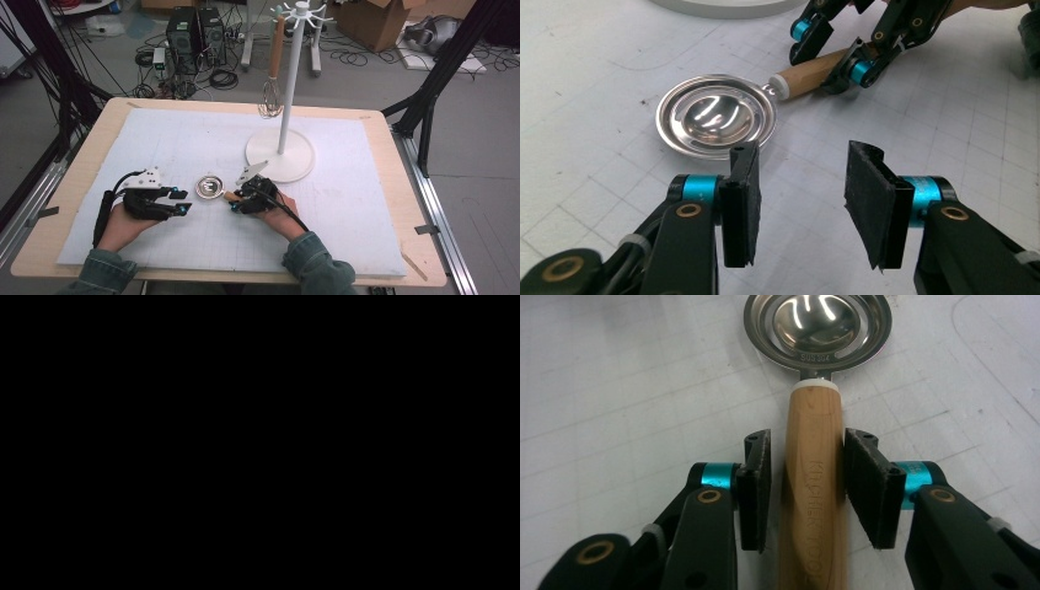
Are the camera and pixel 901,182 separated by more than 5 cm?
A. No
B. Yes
B
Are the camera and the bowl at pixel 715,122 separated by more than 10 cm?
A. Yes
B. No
A
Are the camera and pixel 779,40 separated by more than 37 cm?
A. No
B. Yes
A
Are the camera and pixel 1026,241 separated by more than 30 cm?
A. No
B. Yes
A
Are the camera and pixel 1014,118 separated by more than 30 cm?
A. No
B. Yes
A
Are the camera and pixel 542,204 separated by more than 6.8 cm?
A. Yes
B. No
A
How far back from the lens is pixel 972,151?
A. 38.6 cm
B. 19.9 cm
B
